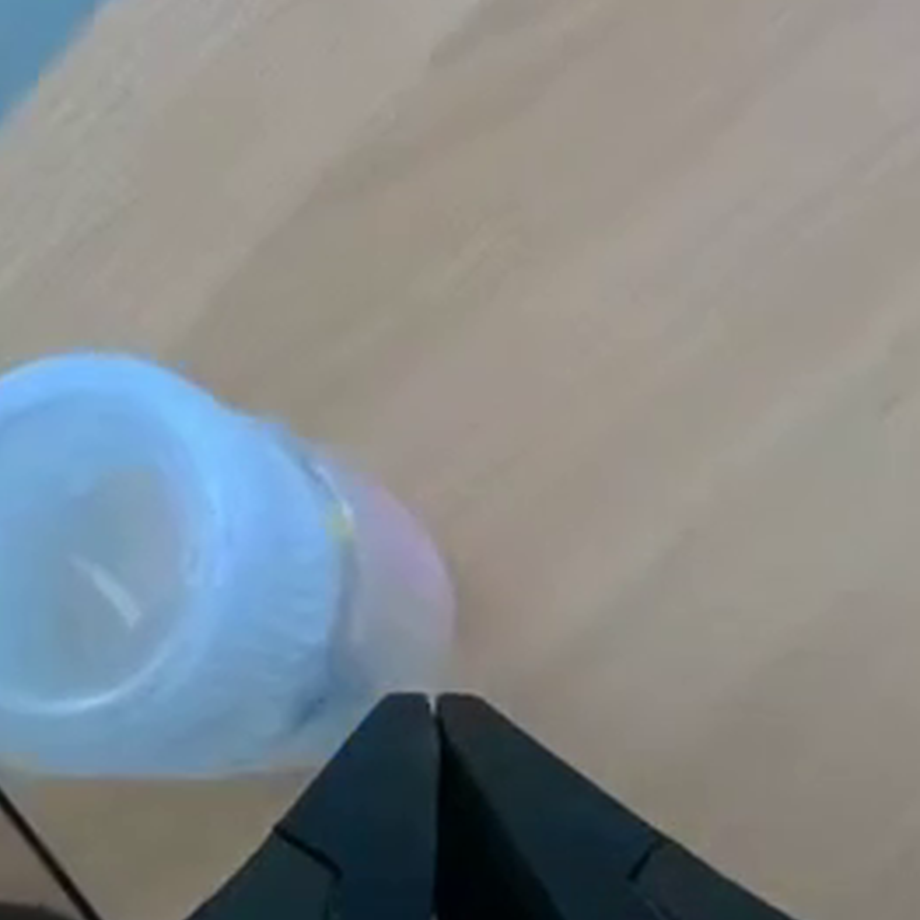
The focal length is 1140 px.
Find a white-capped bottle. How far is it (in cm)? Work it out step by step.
Position in the image: (138, 575)
Edge pixels: (62, 774), (247, 417)
Apparent span = √((247 - 62)² + (774 - 417)²) = 402 px
True span ≈ 3.7 cm
Depth = focal length · true span / apparent span = 1140 · 3.7 / 402 = 10.5 cm
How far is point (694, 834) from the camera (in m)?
0.12
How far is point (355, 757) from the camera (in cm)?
8.9
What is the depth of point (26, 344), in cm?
15.8
